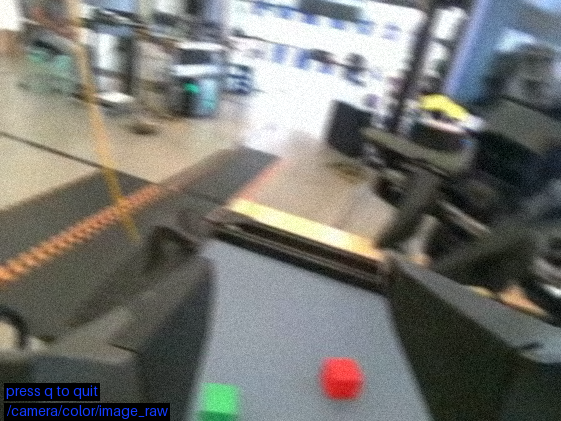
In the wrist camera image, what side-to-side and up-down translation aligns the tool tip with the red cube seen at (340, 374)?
right 0.072 meters, down 0.236 meters

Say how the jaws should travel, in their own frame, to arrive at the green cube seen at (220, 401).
left 0.047 meters, down 0.217 meters, forward 0.162 meters

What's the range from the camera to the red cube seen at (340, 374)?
0.393 meters

